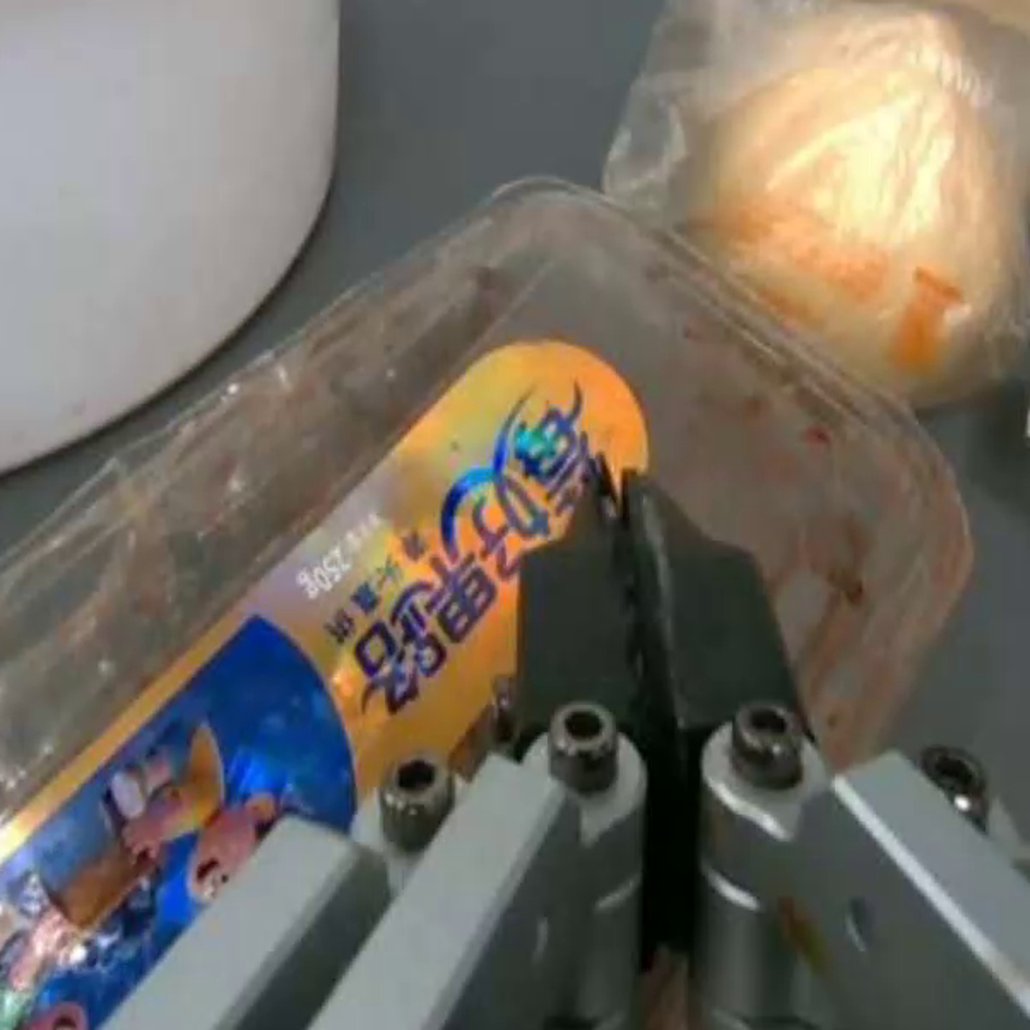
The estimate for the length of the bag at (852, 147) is 9.6 centimetres.
